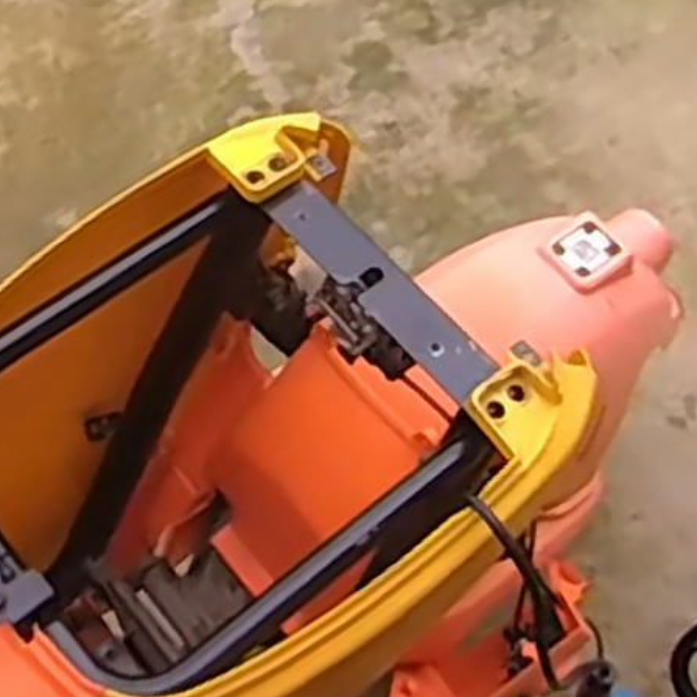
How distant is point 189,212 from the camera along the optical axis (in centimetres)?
67.0

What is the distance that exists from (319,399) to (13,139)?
3.175 feet

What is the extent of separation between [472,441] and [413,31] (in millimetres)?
1209

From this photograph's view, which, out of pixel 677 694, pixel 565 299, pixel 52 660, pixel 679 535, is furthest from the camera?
pixel 679 535

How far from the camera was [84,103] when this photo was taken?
5.288 ft

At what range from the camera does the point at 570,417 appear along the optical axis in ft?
1.955

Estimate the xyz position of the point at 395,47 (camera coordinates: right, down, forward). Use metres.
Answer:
(0.070, -0.442, 1.701)

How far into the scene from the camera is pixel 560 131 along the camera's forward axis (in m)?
1.542

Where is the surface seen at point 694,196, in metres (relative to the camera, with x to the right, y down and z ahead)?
(0.436, -0.191, 1.454)

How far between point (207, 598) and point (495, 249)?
1.142 ft

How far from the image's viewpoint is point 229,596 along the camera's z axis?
0.893m

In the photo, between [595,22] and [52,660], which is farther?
[595,22]

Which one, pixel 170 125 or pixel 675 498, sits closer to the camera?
pixel 675 498

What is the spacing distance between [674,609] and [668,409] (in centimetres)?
23.9

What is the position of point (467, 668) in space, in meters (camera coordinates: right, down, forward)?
(0.100, 0.269, 0.974)

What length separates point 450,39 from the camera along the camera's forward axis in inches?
66.69

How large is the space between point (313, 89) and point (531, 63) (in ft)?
1.023

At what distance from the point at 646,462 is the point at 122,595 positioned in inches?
23.73

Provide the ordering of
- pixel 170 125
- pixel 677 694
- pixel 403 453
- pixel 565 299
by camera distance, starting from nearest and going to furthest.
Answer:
pixel 403 453
pixel 565 299
pixel 677 694
pixel 170 125

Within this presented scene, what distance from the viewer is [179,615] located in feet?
2.892

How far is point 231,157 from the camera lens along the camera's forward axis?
2.170ft

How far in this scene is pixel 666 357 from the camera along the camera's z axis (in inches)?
51.29

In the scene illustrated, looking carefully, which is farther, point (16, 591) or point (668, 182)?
point (668, 182)
